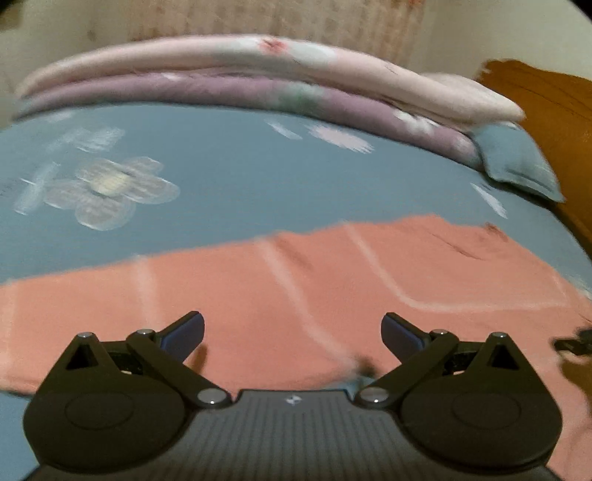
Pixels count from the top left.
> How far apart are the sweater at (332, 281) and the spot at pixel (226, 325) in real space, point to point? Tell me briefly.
3.9 in or so.
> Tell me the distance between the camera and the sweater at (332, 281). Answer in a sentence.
I'd estimate 9.2 in.
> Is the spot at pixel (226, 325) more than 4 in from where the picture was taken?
Yes
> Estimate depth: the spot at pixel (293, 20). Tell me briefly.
Maybe 61.0 in.
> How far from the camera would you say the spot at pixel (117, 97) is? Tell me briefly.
Looks like 22.6 in.
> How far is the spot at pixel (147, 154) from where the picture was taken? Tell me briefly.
About 14.2 in from the camera.
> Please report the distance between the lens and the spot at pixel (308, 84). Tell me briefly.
25.1 in, roughly.
